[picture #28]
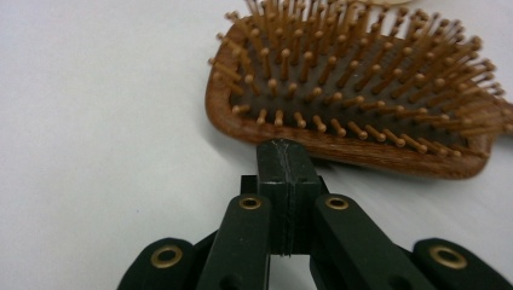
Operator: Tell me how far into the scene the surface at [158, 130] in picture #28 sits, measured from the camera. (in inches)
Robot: 4.8
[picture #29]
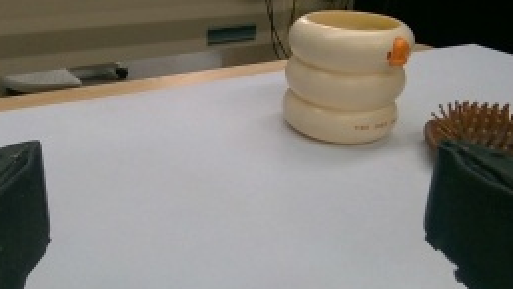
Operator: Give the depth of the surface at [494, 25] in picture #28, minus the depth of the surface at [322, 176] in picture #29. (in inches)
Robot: -6.2
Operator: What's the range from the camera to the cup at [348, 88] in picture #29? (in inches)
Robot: 14.4
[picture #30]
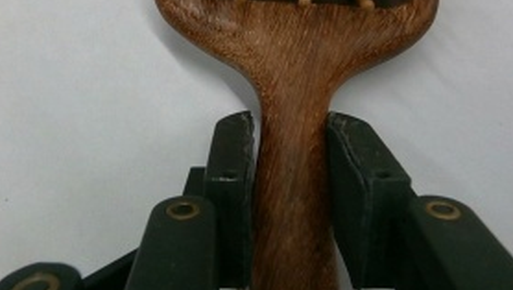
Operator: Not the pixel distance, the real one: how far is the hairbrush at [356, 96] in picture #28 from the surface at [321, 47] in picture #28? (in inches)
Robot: 1.0
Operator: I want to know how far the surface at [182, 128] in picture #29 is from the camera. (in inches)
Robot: 15.9
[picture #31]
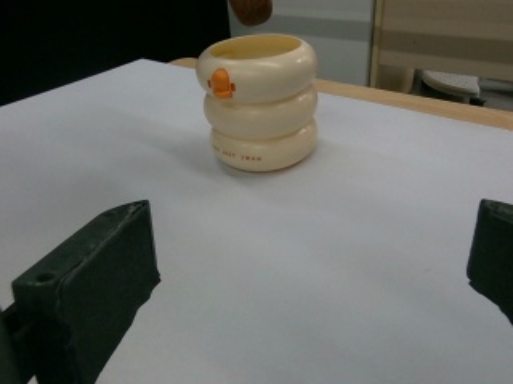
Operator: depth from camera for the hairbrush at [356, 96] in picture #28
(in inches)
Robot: 3.9
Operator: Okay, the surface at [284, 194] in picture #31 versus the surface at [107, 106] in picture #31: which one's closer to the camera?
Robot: surface at [284, 194] in picture #31
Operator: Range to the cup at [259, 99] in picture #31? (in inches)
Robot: 10.6
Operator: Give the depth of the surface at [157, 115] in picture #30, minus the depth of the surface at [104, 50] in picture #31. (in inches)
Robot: -38.3
